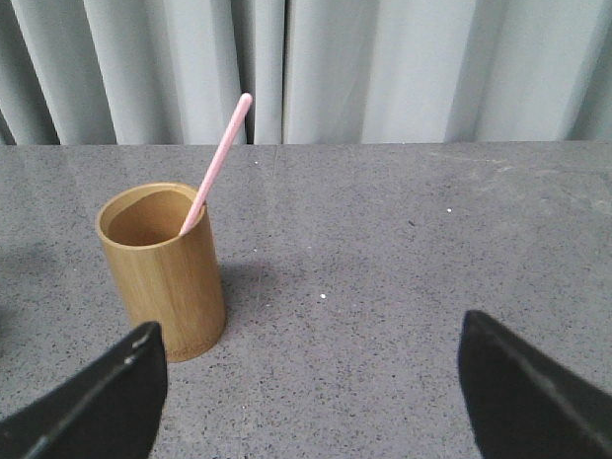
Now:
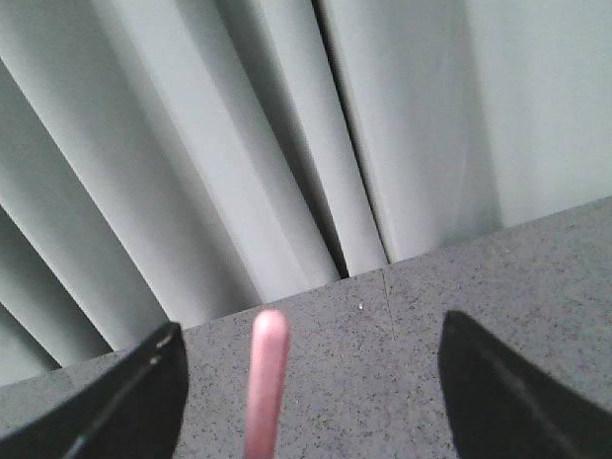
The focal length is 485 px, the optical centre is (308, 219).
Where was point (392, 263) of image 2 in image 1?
[284, 144]
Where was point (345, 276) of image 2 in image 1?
[251, 143]
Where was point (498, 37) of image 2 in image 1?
[393, 20]
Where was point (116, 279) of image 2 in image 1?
[81, 91]
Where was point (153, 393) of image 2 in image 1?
on the gripper
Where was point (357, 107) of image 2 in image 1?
[294, 31]
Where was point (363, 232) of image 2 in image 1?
[272, 116]
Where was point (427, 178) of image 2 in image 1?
[323, 94]
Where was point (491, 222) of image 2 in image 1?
[353, 139]
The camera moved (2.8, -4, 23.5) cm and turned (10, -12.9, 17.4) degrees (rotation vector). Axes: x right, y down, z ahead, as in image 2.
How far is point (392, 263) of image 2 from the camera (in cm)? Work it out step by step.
In image 1: (284, 144)
Lens distortion: small
Corrected for the turn = (284, 144) rotated by (-10, 12.9, -17.4) degrees = (384, 222)
Shift in y = 222 - 263 = -41 px
Pixels from centre = 222 - 219 = 3 px
Depth = (focal length × move down - pixels from centre × move ahead) / shift = (485 × (-4) - 3 × 23.5) / (-41) = (-1940 - 70.5) / (-41) = -2010.5 / (-41) = 49.0 cm
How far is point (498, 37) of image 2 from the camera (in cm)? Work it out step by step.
In image 1: (393, 20)
Lens distortion: small
Corrected for the turn = (393, 20) rotated by (-10, 12.9, -17.4) degrees = (450, 73)
Shift in x = 450 - 498 = -48 px
Pixels from centre = 450 - 308 = 142 px
Depth = (focal length × move right - pixels from centre × move ahead) / shift = (485 × 2.8 - 142 × 23.5) / (-48) = (1358 - 3337) / (-48) = -1979 / (-48) = 41.2 cm
